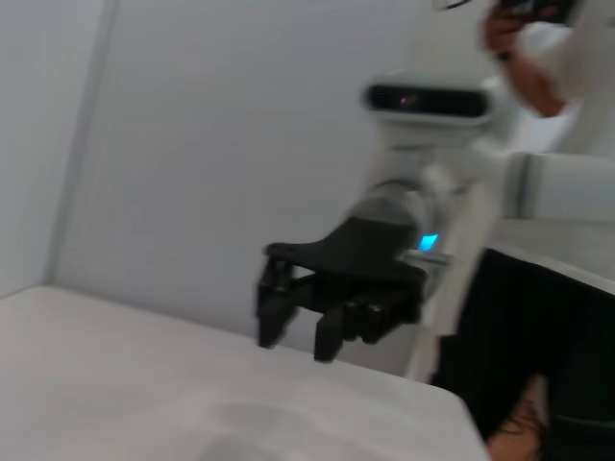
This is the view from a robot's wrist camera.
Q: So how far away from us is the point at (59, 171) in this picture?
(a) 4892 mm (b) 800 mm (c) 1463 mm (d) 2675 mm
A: (b) 800 mm
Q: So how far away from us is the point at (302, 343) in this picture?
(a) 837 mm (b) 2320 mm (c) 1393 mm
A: (a) 837 mm
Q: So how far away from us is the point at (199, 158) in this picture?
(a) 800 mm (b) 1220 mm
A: (a) 800 mm
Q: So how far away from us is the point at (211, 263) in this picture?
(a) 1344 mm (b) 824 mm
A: (b) 824 mm
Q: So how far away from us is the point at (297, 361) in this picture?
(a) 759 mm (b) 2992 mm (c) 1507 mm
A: (a) 759 mm
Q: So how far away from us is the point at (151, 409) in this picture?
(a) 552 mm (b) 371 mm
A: (a) 552 mm
